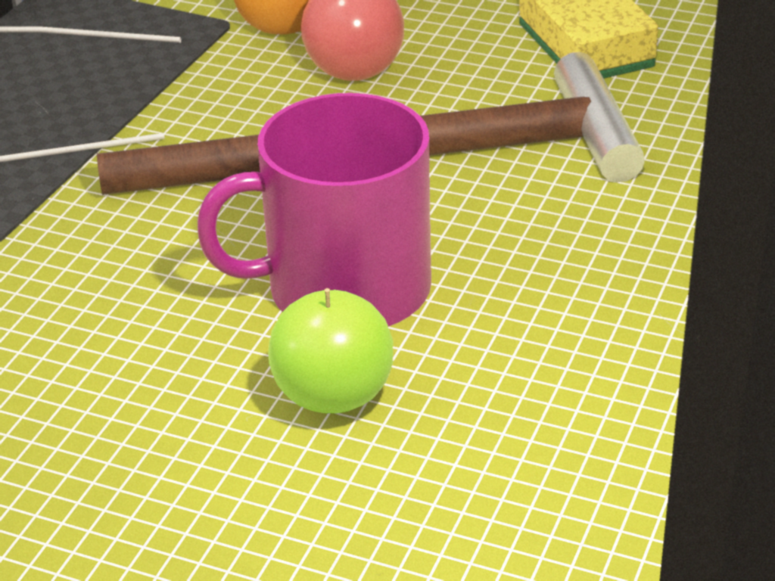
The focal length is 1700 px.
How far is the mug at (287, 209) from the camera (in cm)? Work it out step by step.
Actual size: about 11.9 cm
Edge pixels: (200, 209), (429, 209)
Apparent size = 429 - 200 = 229 px
Depth = focal length * actual size / apparent size = 1700 * 11.9 / 229 = 88.3 cm
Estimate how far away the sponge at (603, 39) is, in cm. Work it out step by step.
Actual size: about 8.5 cm
Edge pixels: (534, 39), (657, 39)
Apparent size = 657 - 534 = 123 px
Depth = focal length * actual size / apparent size = 1700 * 8.5 / 123 = 117.5 cm
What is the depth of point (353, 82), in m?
1.110
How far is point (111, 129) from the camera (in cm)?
106.7
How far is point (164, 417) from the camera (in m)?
0.856
